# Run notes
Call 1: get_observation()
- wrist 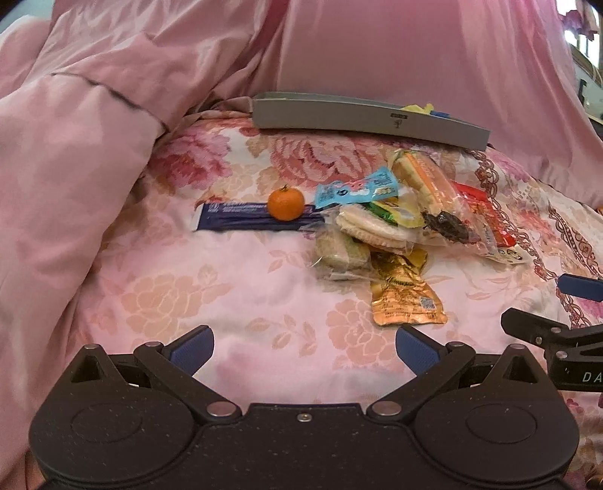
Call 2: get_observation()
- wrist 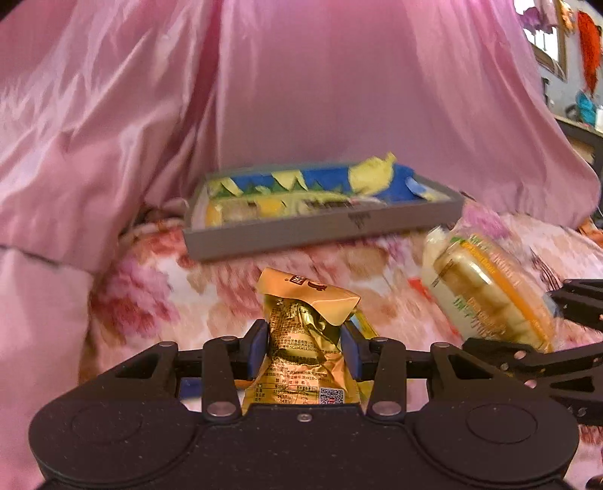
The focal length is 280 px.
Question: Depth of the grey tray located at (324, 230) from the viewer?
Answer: 29.3 cm

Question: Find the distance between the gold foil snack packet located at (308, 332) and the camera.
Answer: 13.6 cm

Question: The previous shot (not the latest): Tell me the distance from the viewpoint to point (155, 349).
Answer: 8.8 cm

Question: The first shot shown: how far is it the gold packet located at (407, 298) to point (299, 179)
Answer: 19.7 cm

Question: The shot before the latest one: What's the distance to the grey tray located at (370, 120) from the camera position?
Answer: 31.4 cm

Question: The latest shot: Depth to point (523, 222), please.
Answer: 48.8 cm

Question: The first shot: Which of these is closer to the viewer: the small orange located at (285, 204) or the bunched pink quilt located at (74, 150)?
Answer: the bunched pink quilt

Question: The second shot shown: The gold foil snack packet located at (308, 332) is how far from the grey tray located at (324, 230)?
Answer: 17.2 cm

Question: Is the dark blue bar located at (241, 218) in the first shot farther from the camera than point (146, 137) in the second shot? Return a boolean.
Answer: false

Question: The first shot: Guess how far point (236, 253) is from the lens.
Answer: 24.2 cm

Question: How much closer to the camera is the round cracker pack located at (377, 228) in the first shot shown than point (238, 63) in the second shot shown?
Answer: 13.9 cm

